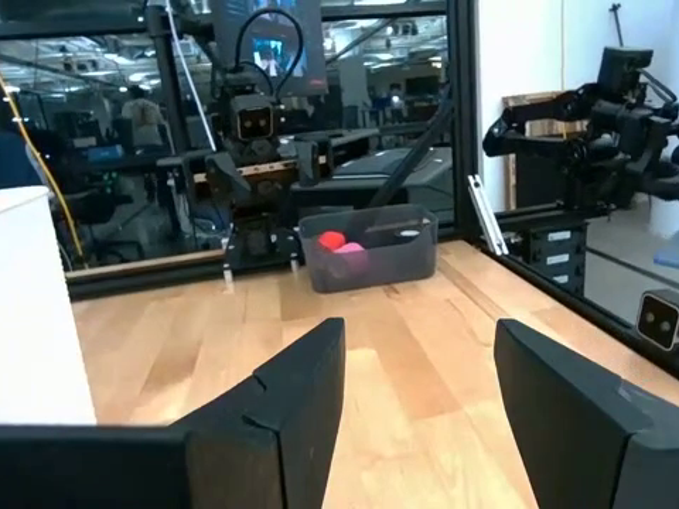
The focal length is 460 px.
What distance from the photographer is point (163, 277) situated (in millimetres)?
748

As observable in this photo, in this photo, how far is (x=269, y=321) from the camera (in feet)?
1.876

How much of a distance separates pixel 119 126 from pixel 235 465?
3.093 m

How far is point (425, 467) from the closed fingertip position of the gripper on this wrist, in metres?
0.254

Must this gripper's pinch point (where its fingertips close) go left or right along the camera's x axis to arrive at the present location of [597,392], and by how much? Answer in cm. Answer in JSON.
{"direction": "right", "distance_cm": 2.1}

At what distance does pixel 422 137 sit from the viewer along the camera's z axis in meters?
0.755

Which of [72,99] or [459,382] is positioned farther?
[72,99]

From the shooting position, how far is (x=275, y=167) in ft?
1.920

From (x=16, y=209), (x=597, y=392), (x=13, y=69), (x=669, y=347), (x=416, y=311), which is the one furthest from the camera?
(x=13, y=69)

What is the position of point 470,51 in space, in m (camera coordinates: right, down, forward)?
(0.207, -0.321, 0.710)

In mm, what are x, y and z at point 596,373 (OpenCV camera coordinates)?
(43, 20, 73)

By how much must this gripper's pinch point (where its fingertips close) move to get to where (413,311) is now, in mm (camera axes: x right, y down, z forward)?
(72, 49, 439)

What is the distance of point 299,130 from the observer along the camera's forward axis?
61.2 cm

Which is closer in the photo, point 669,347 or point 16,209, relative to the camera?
point 16,209

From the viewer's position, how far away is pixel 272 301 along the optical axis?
0.629 meters

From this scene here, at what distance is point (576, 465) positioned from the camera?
0.069m

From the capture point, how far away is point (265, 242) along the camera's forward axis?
72.9 cm

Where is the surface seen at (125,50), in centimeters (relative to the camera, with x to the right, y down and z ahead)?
(-118.2, -113.2, 262.6)

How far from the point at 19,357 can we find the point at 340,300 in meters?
0.395

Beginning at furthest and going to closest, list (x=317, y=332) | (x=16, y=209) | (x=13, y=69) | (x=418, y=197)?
(x=13, y=69)
(x=418, y=197)
(x=16, y=209)
(x=317, y=332)

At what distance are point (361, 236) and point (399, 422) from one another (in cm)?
33.3

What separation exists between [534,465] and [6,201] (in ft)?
0.912

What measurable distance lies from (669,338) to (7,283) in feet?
1.566

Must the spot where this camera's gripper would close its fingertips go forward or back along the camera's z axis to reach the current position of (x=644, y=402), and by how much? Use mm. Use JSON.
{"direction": "back", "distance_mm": 45}

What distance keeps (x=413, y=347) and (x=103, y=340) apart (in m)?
0.383

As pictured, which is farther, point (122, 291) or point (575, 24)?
point (575, 24)

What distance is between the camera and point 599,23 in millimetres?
2818
